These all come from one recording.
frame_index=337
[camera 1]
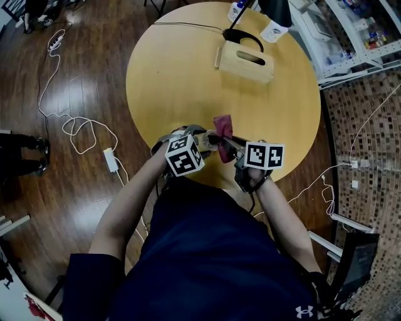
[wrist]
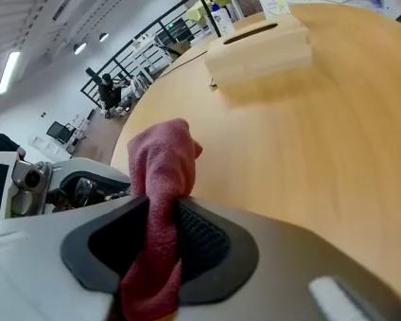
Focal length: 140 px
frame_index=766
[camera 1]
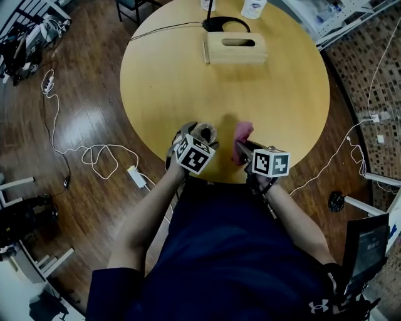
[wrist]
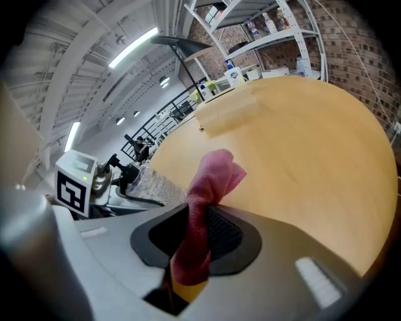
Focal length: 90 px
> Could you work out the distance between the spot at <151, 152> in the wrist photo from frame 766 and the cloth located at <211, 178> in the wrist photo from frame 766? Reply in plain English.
Just about 319.6 cm.
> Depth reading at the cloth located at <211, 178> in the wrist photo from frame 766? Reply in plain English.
About 10.6 cm from the camera.
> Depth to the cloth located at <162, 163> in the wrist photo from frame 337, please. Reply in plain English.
10.9 cm or so.
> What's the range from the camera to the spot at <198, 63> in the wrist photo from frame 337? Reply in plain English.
That's 44.0 cm.
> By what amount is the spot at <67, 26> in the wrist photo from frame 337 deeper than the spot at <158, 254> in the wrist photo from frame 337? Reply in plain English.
Roughly 163.3 cm.
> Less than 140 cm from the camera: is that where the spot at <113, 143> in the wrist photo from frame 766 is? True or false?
False
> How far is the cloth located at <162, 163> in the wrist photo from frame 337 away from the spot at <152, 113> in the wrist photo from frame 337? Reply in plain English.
I get 37.8 cm.
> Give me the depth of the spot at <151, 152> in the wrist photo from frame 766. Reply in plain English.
I'd say 288.0 cm.
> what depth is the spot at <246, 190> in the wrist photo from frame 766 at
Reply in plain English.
It's roughly 14.8 cm from the lens.
